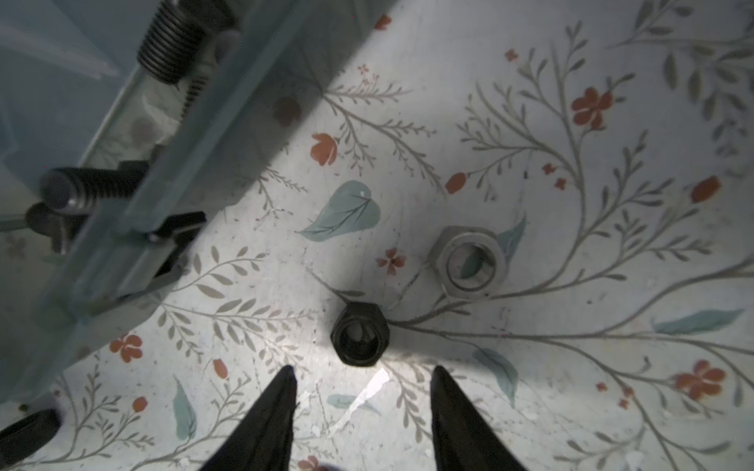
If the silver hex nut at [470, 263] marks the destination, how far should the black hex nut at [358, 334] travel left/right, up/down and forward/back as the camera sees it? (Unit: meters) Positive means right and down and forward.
(0.044, -0.029, -0.009)
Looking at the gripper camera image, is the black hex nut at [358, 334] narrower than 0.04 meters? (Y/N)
Y
